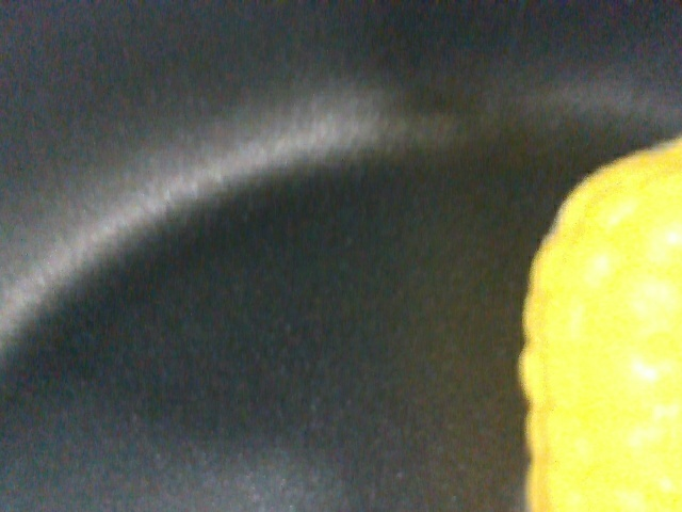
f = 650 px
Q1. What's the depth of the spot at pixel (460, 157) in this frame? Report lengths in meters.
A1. approx. 0.091m

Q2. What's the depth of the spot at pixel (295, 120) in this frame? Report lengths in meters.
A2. approx. 0.088m

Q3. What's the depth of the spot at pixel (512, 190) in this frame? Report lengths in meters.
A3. approx. 0.091m

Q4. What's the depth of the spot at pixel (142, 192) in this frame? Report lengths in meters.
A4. approx. 0.089m

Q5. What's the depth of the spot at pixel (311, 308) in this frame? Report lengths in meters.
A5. approx. 0.093m

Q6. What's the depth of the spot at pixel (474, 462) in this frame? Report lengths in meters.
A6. approx. 0.093m

